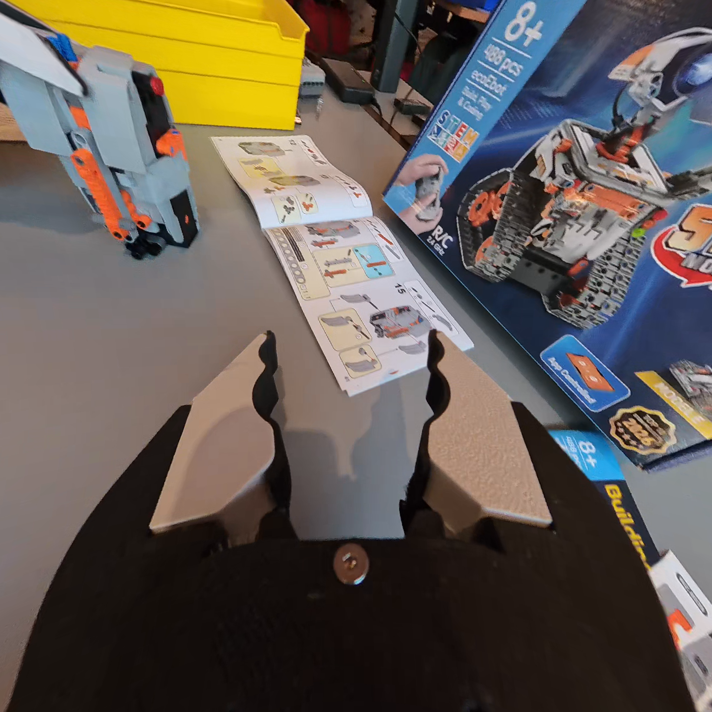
How far back from the lens is the surface at 470,217?
A) 44 centimetres
B) 25 centimetres
B)

What's the distance from my viewpoint to the open instruction booklet @ 328,238?
A) 18 centimetres
B) 28 centimetres
B)

Guess how far the blue kit box @ 577,211 is from the lens.
A) 40 centimetres
B) 157 centimetres
C) 20 centimetres
D) 79 centimetres
C)

Give the 3D distance separating the open instruction booklet @ 328,238 and the blue kit box @ 577,211.
A) 4 centimetres
B) 7 centimetres
C) 20 centimetres
D) 12 centimetres
C)

For this image, determine the depth of the surface at 445,485.
A) 13 centimetres
B) 48 centimetres
C) 25 centimetres
D) 7 centimetres
D)

Please compute the straight-line distance between the surface at 500,22 and the surface at 134,474.
A) 36 centimetres
B) 18 centimetres
A)

